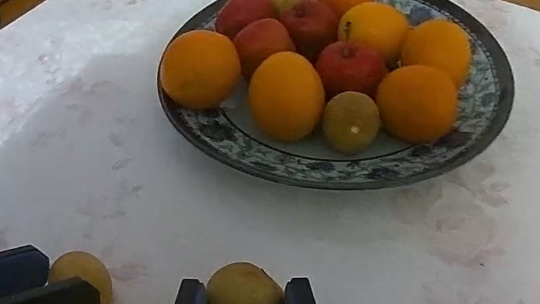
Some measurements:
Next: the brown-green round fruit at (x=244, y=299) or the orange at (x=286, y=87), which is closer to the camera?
I'd say the brown-green round fruit.
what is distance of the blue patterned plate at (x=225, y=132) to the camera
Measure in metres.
Approximately 0.184 m.
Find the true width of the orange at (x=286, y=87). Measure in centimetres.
It's about 3.1 cm across.
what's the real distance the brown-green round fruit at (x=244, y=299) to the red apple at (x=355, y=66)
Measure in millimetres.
Close to 103 mm.
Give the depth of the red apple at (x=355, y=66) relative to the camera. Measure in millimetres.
166 mm or so.
